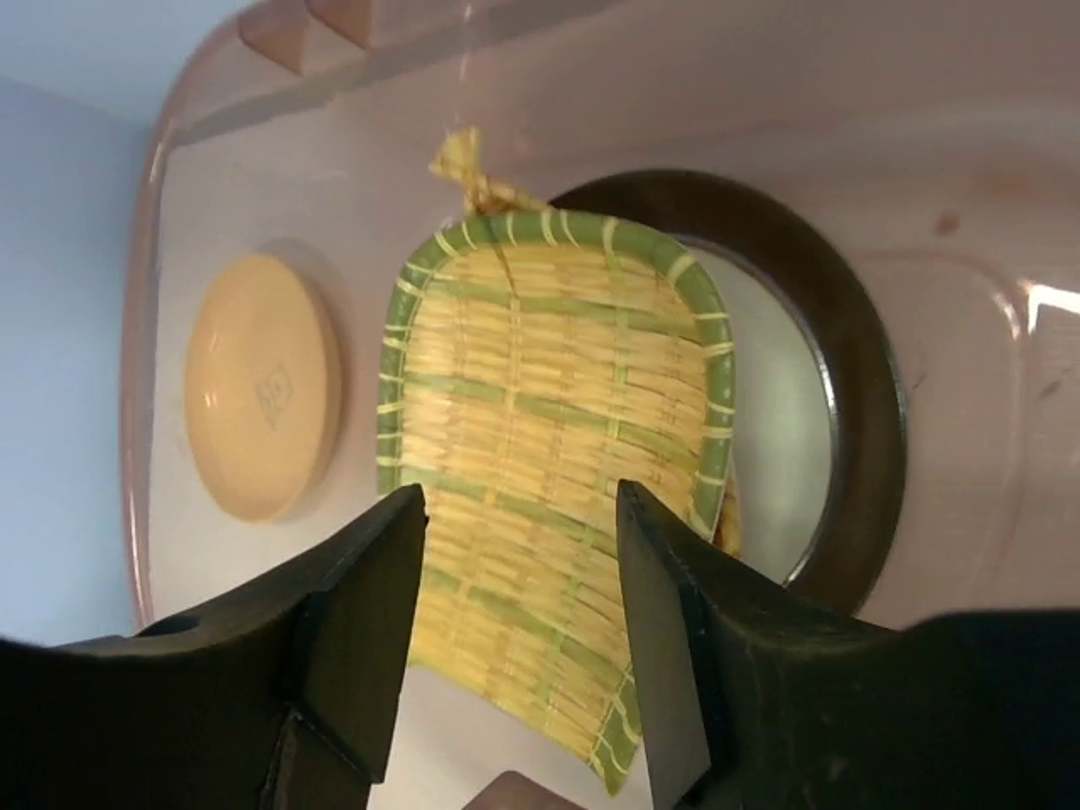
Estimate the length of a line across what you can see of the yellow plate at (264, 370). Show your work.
True size ≈ 19.5 cm
Edges: (262, 255), (262, 520)
Apparent size = 520 - 255 = 265 px
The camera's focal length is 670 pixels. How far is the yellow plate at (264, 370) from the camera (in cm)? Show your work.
Distance = focal length · true size / apparent size = 670 · 19.5 / 265 = 49.3 cm
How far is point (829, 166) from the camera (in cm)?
27.0
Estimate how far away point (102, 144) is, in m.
0.640
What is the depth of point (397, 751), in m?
0.425
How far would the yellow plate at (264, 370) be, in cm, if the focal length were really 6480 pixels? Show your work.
Distance = focal length · true size / apparent size = 6480 · 19.5 / 265 = 476.8 cm
